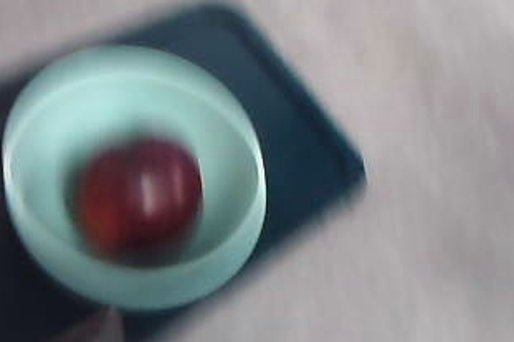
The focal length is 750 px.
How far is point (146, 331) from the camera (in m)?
0.376
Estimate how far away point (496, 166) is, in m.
0.532
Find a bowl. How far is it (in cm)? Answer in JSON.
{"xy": [99, 96], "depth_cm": 39.2}
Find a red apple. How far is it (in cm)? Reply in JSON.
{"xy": [136, 202], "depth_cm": 35.8}
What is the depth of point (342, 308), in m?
0.428
